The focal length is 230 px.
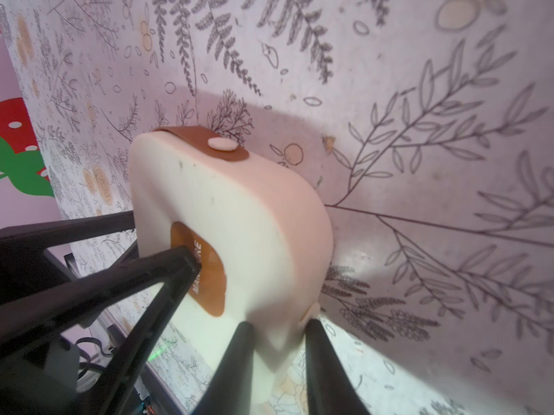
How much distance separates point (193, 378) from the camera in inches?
9.14

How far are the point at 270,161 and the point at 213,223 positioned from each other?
32 millimetres

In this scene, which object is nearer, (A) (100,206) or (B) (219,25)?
(B) (219,25)

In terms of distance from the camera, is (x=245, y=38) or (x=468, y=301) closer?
(x=468, y=301)

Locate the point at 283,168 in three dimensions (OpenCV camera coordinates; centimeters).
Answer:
(0.3, -1.5, 9.2)

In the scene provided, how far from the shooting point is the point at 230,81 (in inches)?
3.90

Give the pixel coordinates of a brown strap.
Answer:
(188,139)

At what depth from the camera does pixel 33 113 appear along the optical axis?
0.33 meters

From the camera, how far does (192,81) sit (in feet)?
0.37

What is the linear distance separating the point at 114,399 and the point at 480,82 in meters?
0.15

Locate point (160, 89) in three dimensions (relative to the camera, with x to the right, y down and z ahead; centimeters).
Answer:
(-6.5, -6.2, 13.1)

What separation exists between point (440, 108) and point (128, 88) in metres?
0.17

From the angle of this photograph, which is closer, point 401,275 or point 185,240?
point 401,275

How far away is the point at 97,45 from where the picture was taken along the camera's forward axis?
0.532 ft

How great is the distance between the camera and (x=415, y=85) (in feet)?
0.20

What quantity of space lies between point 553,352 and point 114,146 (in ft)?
0.84

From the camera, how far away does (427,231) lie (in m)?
0.07

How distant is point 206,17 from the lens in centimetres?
9.7
